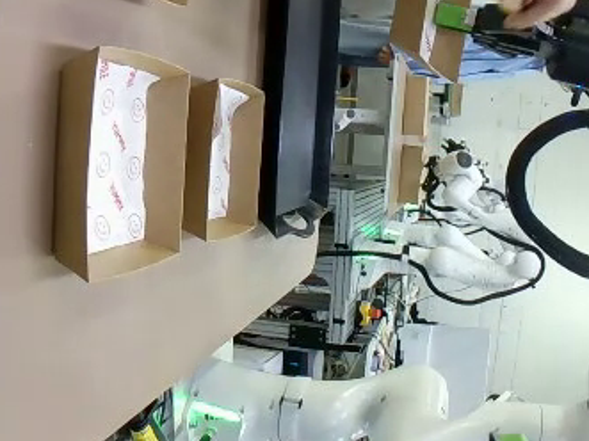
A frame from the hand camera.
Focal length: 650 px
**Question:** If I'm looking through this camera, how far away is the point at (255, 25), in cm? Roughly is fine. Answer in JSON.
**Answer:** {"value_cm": 70}

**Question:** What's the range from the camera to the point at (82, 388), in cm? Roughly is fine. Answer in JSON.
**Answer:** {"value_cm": 42}

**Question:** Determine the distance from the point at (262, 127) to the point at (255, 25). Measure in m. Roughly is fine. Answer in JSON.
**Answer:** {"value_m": 0.12}

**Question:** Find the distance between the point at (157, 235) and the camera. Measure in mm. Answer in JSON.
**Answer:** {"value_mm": 503}

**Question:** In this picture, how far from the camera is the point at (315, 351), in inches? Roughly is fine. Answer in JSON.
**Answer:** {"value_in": 105}

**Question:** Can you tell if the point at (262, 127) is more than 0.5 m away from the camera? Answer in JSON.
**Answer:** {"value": true}

